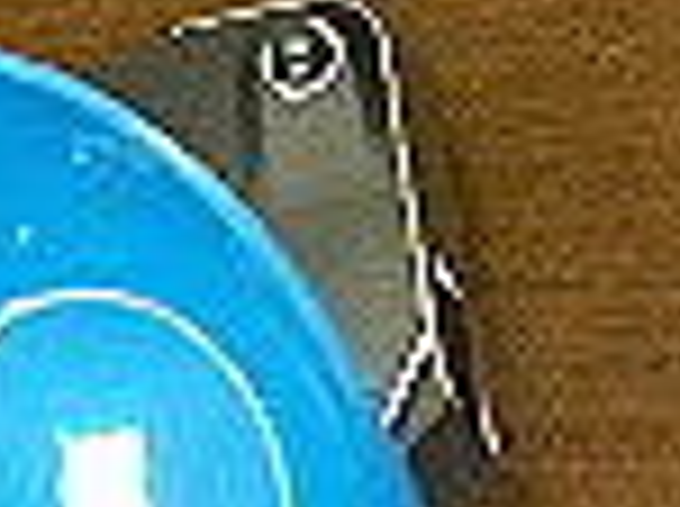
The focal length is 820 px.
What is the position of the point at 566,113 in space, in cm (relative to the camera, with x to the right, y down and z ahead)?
(21.2, -13.4, 80.1)

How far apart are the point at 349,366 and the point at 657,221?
0.690 metres

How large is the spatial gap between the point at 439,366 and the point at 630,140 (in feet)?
1.125

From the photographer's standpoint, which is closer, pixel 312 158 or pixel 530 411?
pixel 312 158

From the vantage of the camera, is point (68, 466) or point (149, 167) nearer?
point (149, 167)

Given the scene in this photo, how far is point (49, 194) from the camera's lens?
17.4 cm

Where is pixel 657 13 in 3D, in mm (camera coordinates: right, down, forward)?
(295, -228, 801)

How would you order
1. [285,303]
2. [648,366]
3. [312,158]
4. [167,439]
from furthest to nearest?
[648,366]
[312,158]
[167,439]
[285,303]

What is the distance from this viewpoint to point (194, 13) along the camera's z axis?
0.914m

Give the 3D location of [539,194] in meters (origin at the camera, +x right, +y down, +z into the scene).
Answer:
(0.183, -0.056, 0.791)

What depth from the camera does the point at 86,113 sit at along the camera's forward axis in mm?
149

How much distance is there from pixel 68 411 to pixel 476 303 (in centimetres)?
62.4

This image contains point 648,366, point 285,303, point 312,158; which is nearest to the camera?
point 285,303

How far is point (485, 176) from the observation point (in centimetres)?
80.4

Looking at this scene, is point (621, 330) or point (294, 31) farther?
point (621, 330)

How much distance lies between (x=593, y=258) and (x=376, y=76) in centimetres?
27.9

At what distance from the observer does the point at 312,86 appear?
632mm

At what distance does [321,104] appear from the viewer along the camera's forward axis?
2.066 feet

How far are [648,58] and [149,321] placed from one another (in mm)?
721

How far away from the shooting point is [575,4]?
2.685 feet

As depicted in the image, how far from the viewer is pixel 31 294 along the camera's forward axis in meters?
0.191

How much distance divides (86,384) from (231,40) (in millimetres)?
528

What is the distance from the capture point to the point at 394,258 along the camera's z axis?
0.590m
